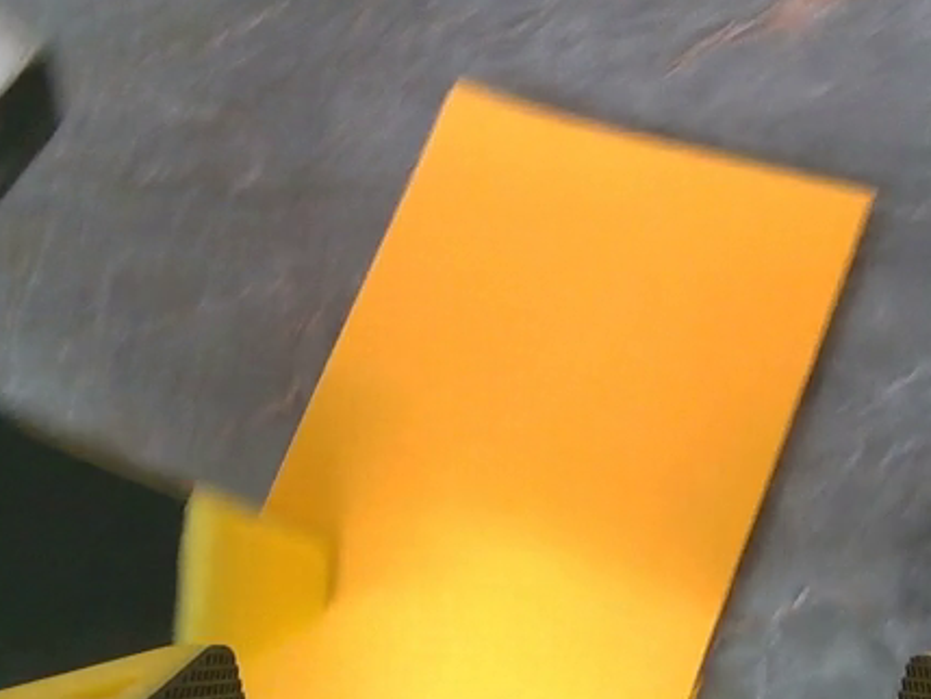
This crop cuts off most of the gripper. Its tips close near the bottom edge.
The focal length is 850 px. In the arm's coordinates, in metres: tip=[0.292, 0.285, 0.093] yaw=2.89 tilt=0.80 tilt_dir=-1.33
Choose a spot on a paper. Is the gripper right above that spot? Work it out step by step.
Paper: at (558, 487)
Spot straight below the gripper: (749, 637)
Gap right in the image ≈ -0.039 m
Gap up in the image ≈ 0.030 m
Image right, in the arm's axes = (cos(yaw), sin(yaw)) = (cos(2.89), sin(2.89)) = (-0.969, 0.249)
Image up, in the arm's axes = (-sin(yaw), cos(yaw)) = (-0.249, -0.969)
Move = gap right × image right + gap up × image up = -0.039 × (-0.969, 0.249) + 0.030 × (-0.249, -0.969) = (0.030, -0.039) m
Target = tip + move = (0.292, 0.285) + (0.030, -0.039) = (0.322, 0.246) m
Length of the move = √(0.030² + (-0.039)²) = 0.049 m
Lined up (within 0.02 m)? 0.049 ≥ 0.02, so no
